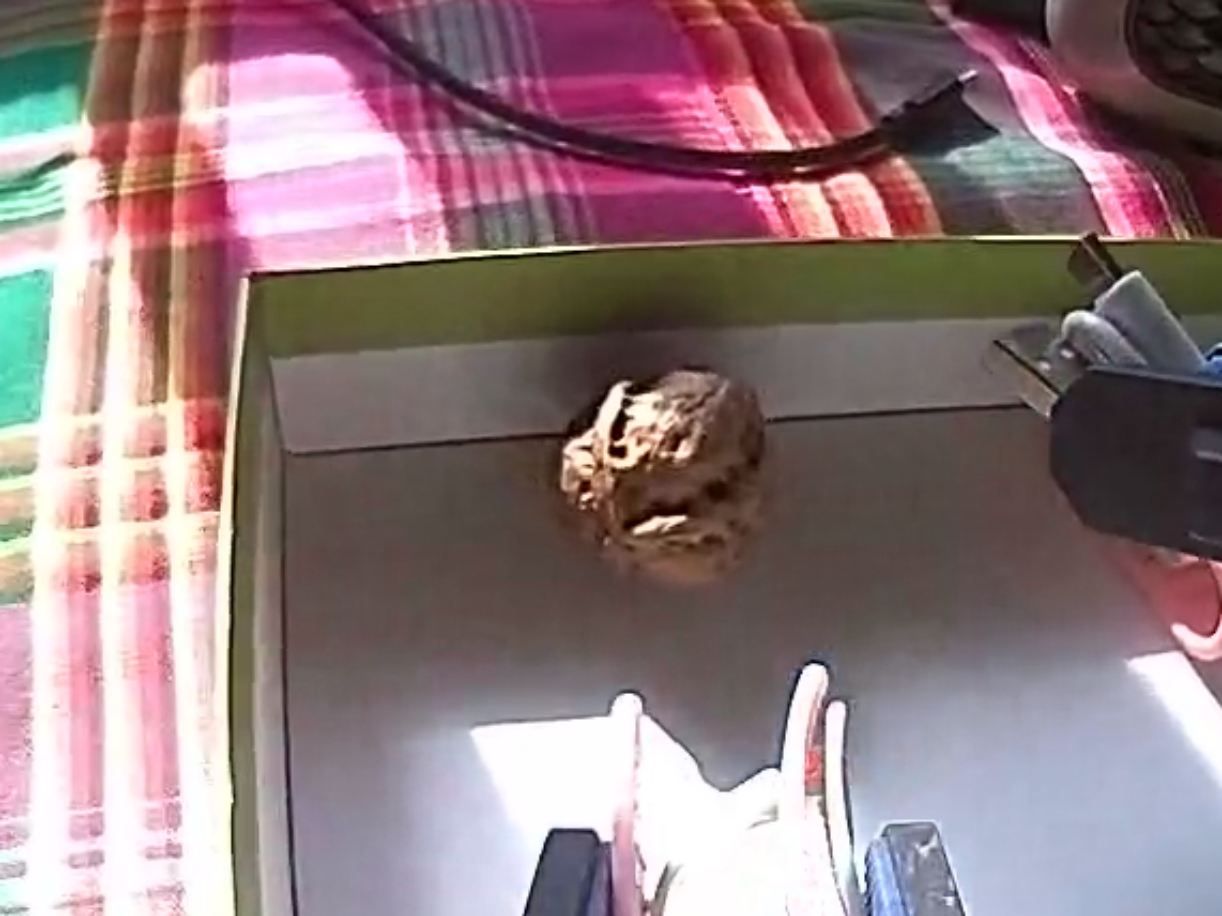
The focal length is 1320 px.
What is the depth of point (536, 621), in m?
0.172
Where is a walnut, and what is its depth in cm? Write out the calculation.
Pixel: (664, 478)
Opposite edges: (557, 461), (763, 484)
Size in the image = sqrt((763 - 557)**2 + (484 - 461)**2) = 207 px
Physical size ~ 2.6 cm
Depth = focal length * physical size / size in the image = 1320 * 2.6 / 207 = 16.6 cm
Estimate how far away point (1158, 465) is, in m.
0.132
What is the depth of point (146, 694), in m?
0.157
